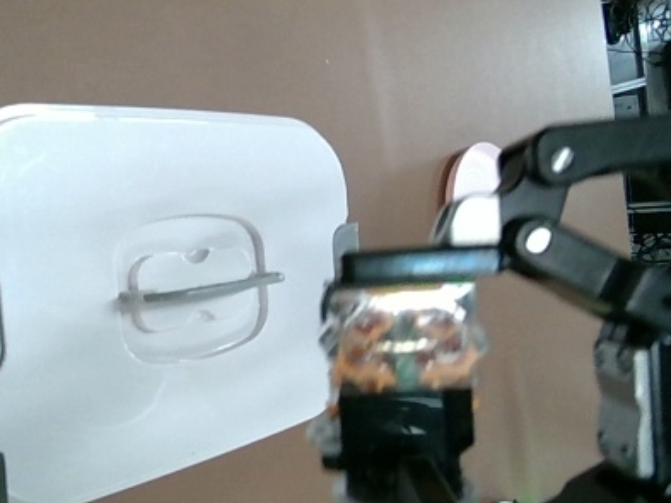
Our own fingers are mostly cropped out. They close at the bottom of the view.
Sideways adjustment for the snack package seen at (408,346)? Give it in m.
Right 0.050 m
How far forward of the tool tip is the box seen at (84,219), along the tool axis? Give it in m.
Approximately 0.235 m
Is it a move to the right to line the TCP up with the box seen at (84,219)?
No
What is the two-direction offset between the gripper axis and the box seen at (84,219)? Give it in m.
Left 0.084 m and up 0.056 m
